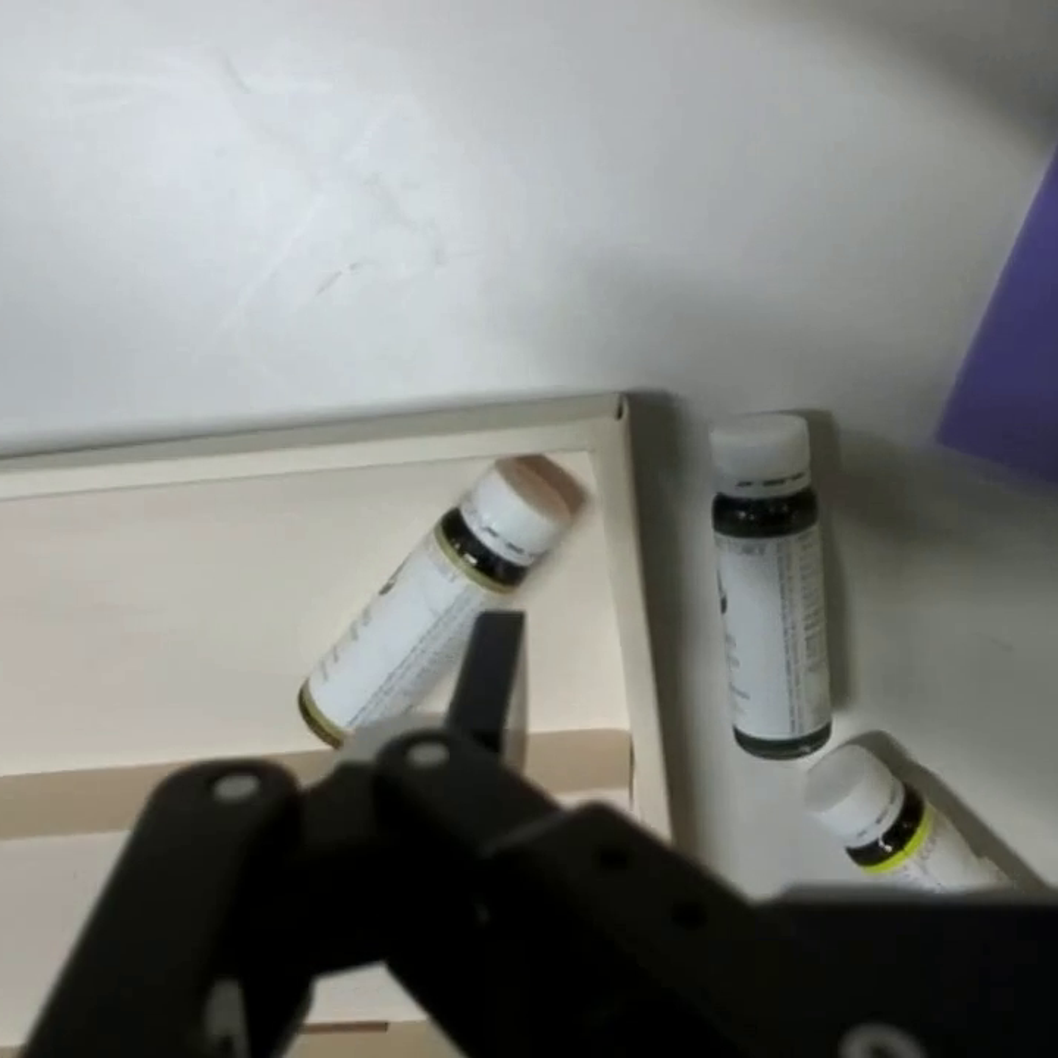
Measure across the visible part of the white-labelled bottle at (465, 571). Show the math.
Physical size ~ 8.5 cm
Edge pixels: (322, 740), (556, 465)
Size in pixels = sqrt((556 - 322)**2 + (740 - 465)**2) = 361 px
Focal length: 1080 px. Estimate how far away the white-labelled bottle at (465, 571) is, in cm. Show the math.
Distance = focal length * physical size / size in pixels = 1080 * 8.5 / 361 = 25.4 cm
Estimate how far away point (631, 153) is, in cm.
23.1
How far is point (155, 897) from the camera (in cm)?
9.2
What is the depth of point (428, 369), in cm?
24.8
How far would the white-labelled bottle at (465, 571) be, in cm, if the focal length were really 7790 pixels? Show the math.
Distance = focal length * physical size / size in pixels = 7790 * 8.5 / 361 = 183.4 cm
